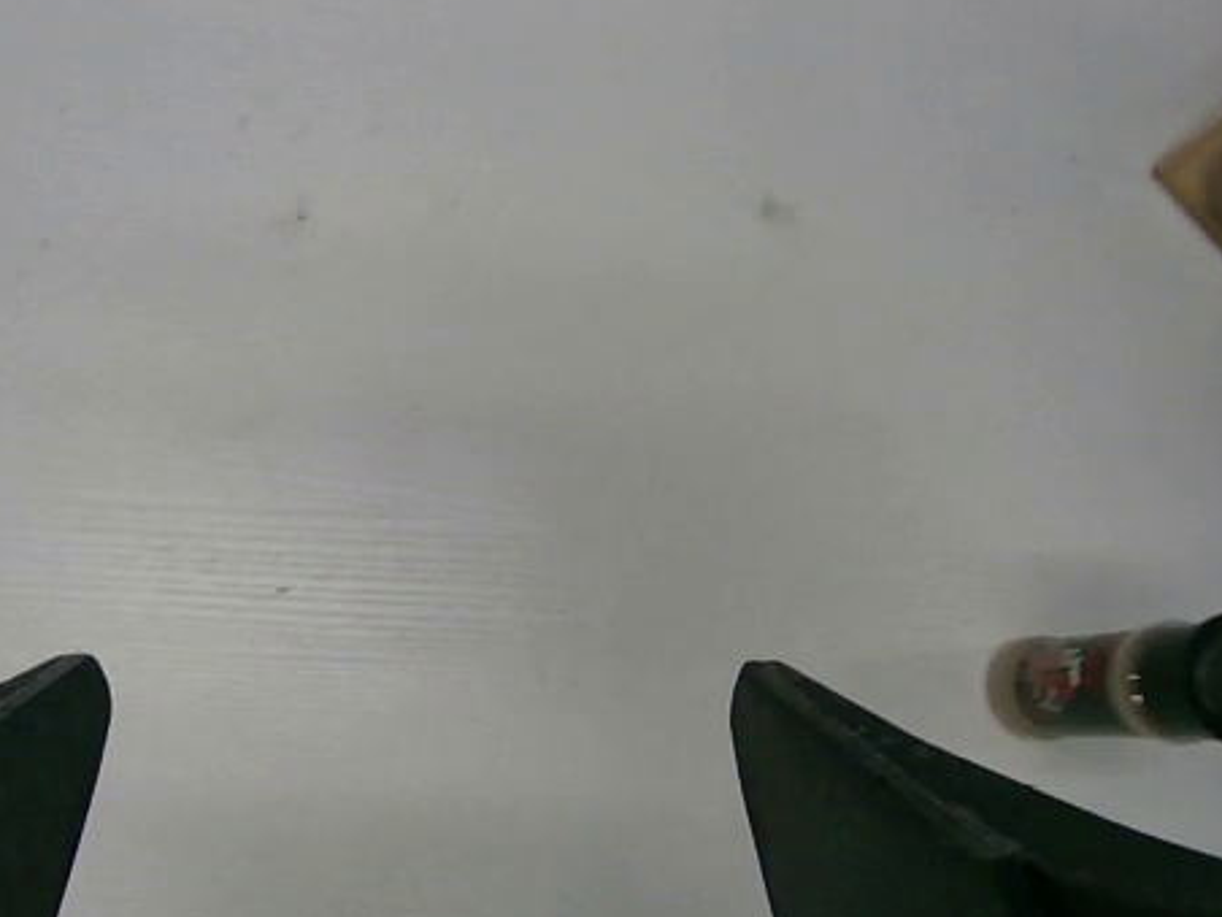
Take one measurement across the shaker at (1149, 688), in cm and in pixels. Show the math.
Actual span ≈ 3.6 cm
Edge pixels: (1149, 628), (1149, 737)
Span in the image = 737 − 628 = 109 px
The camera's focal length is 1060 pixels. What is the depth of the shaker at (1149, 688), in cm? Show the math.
Depth = focal length × actual span / span in the image = 1060 × 3.6 / 109 = 35.0 cm
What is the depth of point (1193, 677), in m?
0.31
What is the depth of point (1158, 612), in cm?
42.7
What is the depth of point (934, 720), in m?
0.41
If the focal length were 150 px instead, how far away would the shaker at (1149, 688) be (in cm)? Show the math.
Depth = focal length × actual span / span in the image = 150 × 3.6 / 109 = 5.0 cm
